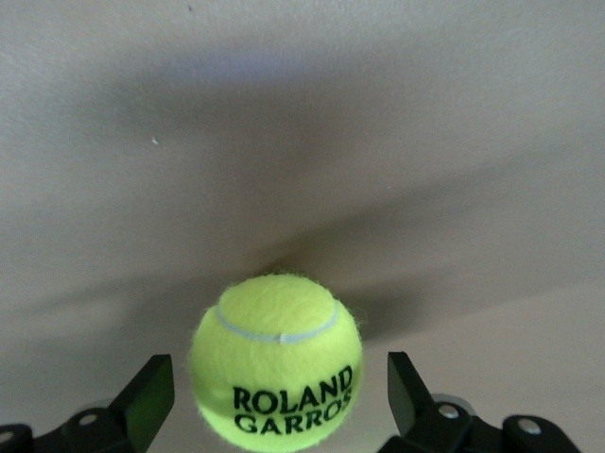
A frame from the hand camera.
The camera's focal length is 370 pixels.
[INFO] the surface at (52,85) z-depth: 12.6 centimeters
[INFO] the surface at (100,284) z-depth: 16.9 centimeters
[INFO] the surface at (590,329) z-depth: 18.4 centimeters
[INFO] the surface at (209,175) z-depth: 14.3 centimeters
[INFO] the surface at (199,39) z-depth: 12.0 centimeters
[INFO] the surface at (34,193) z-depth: 14.6 centimeters
